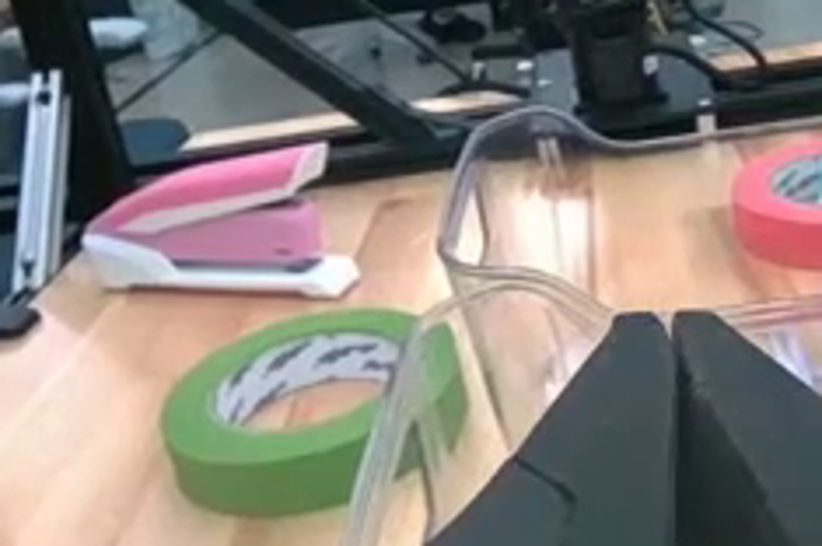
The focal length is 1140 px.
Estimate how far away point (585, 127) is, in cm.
75.0
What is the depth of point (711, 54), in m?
0.838
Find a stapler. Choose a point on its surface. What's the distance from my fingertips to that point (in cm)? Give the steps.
Where the fingertips would meet: pixel (678, 363), depth ~ 10.9 cm
Stapler: pixel (218, 229), depth ~ 61.7 cm
Forward = object depth - fingertip depth = 61.7 - 10.9 = 50.8 cm
Right of the fingertips ~ -20.0 cm
Down from the fingertips ~ 1.4 cm
Total distance = sqrt(forward**2 + right**2 + down**2) = sqrt(50.8**2 + (-20.0)**2 + 1.4**2) = 54.6 cm
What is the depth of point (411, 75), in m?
1.151
